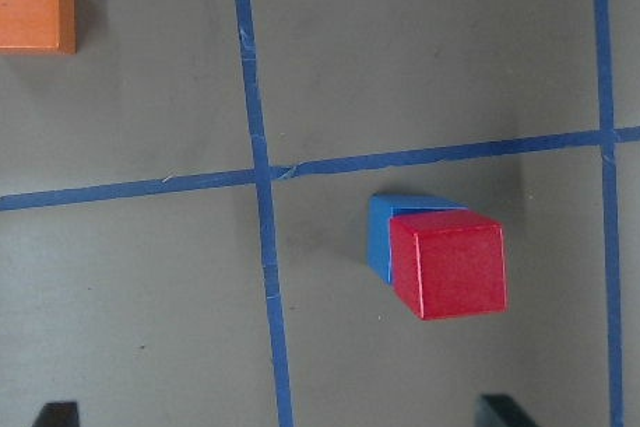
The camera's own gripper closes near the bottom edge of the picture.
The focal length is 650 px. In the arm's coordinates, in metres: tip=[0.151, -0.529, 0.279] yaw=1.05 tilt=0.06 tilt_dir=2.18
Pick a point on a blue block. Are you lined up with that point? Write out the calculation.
Blue block: pixel (384, 206)
Where the gripper would land: (234, 246)
Gap right in the picture ≈ 0.093 m
Gap up in the picture ≈ 0.029 m
Picture right, in the arm's axes = (cos(yaw), sin(yaw)) = (cos(1.05), sin(1.05)) = (0.498, 0.867)
Picture up, in the arm's axes = (-sin(yaw), cos(yaw)) = (-0.867, 0.498)
Move = gap right × picture right + gap up × picture up = 0.093 × (0.498, 0.867) + 0.029 × (-0.867, 0.498) = (0.021, 0.095) m
New position = tip + move = (0.151, -0.529) + (0.021, 0.095) = (0.172, -0.434) m
Distance to move = √(0.021² + 0.095²) = 0.097 m
Lined up (within 0.02 m)? 0.097 ≥ 0.02, so no
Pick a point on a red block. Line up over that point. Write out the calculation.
Red block: pixel (447, 251)
Where the gripper would land: (234, 246)
Gap right in the picture ≈ 0.110 m
Gap up in the picture ≈ 0.010 m
Picture right, in the arm's axes = (cos(yaw), sin(yaw)) = (cos(1.05), sin(1.05)) = (0.498, 0.867)
Picture up, in the arm's axes = (-sin(yaw), cos(yaw)) = (-0.867, 0.498)
Move = gap right × picture right + gap up × picture up = 0.110 × (0.498, 0.867) + 0.010 × (-0.867, 0.498) = (0.046, 0.100) m
New position = tip + move = (0.151, -0.529) + (0.046, 0.100) = (0.197, -0.429) m
Distance to move = √(0.046² + 0.100²) = 0.110 m
Lined up before the move (within 0.02 m)? 0.110 ≥ 0.02, so no
